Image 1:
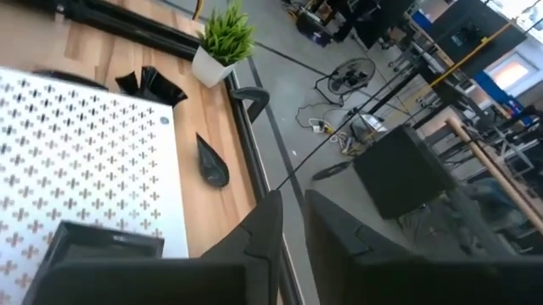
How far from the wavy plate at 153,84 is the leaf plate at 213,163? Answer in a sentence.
In the real scene, the leaf plate at 213,163 and the wavy plate at 153,84 are separated by 17.3 cm, point to point.

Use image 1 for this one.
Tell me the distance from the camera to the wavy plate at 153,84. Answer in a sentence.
The z-distance from the camera to the wavy plate at 153,84 is 46.9 cm.

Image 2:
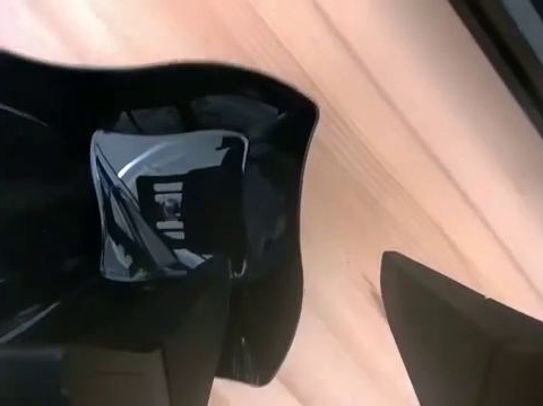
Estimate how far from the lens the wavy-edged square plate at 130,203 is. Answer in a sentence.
Looking through the camera, the wavy-edged square plate at 130,203 is about 13.0 cm away.

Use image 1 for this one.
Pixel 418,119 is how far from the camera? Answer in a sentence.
As far as I can tell, pixel 418,119 is 284.5 cm from the camera.

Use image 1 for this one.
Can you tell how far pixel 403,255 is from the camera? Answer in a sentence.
The depth of pixel 403,255 is 5.9 cm.

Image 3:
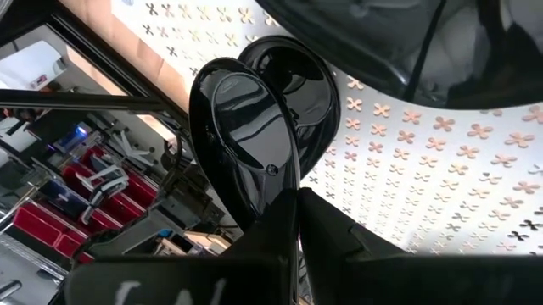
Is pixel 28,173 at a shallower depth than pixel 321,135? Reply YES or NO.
NO.

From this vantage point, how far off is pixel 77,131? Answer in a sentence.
As far as I can tell, pixel 77,131 is 345.8 cm from the camera.

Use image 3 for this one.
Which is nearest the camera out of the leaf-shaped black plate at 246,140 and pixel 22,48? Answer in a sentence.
Of the leaf-shaped black plate at 246,140 and pixel 22,48, the lower depth value goes to the leaf-shaped black plate at 246,140.

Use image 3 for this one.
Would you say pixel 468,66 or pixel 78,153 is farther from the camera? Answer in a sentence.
Looking at pixel 468,66 and pixel 78,153, the one further back is pixel 78,153.

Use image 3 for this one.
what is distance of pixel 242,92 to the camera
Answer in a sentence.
The picture puts pixel 242,92 at a depth of 11.0 cm.

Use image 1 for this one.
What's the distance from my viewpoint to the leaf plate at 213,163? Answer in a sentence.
The leaf plate at 213,163 lies at roughly 44.9 cm from the camera.

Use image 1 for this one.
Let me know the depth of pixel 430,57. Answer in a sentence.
The camera sees pixel 430,57 at a depth of 261.5 cm.

